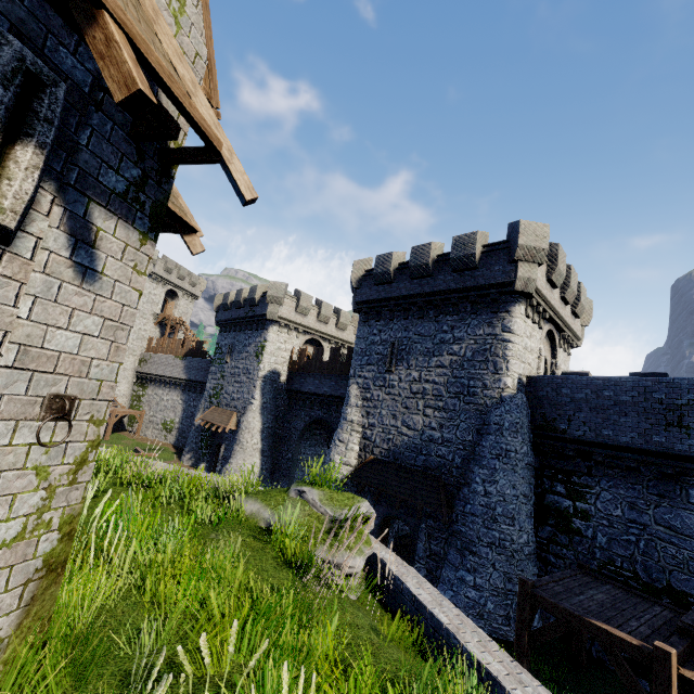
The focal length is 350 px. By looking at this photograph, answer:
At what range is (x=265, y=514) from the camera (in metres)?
6.99

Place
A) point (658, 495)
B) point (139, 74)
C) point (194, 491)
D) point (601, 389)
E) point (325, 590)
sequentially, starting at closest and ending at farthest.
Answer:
1. point (139, 74)
2. point (325, 590)
3. point (194, 491)
4. point (658, 495)
5. point (601, 389)

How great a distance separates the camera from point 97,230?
303 centimetres

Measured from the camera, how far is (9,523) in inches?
104

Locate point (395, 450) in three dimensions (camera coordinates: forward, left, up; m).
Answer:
(18.17, -2.53, -5.42)

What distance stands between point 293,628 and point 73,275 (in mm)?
4585

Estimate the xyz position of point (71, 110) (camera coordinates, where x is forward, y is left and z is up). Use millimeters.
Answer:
(2766, 2200, 1888)

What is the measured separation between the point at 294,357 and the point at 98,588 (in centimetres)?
2717

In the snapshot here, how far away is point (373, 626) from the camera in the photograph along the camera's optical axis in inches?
184

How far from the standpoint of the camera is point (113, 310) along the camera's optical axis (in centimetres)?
327

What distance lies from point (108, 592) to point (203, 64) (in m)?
6.18

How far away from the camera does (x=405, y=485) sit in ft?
54.4

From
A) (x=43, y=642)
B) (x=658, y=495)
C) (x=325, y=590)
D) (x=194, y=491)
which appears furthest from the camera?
(x=658, y=495)

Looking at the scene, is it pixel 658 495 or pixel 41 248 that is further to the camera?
pixel 658 495

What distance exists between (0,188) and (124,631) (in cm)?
419

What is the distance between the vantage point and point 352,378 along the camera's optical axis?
21469 mm

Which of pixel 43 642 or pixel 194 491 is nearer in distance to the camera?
pixel 43 642

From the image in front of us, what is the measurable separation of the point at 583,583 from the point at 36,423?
14.5 metres

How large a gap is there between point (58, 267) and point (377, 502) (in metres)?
18.1

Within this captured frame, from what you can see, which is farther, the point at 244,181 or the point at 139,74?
the point at 244,181

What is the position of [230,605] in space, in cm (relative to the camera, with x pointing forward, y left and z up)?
(433, 146, -323)

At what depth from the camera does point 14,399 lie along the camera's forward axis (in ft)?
8.47

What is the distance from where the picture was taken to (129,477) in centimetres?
853
